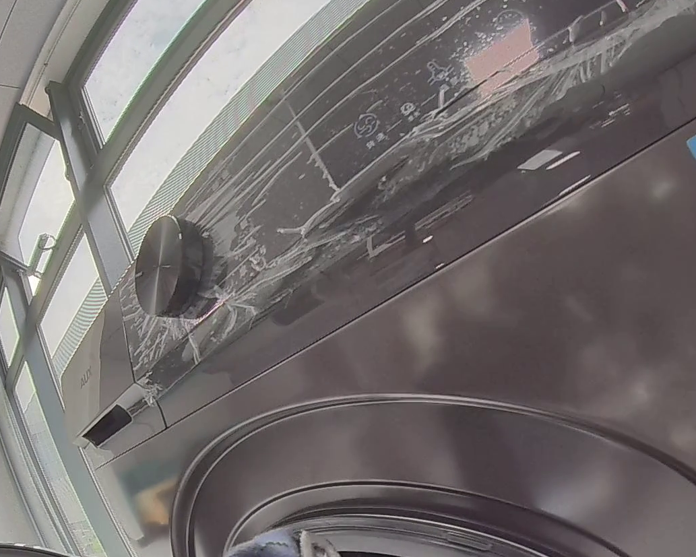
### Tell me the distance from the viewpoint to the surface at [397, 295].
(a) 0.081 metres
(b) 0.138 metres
(b) 0.138 metres

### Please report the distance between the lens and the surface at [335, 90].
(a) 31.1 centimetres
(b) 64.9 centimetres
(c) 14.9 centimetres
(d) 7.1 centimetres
(c) 14.9 centimetres

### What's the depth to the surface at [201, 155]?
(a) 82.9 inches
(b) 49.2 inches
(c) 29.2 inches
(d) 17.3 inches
(b) 49.2 inches

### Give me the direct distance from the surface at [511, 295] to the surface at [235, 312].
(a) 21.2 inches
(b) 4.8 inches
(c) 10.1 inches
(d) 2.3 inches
(b) 4.8 inches

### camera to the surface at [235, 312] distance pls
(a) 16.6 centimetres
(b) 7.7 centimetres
(a) 16.6 centimetres

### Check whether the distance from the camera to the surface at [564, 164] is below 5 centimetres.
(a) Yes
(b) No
(b) No

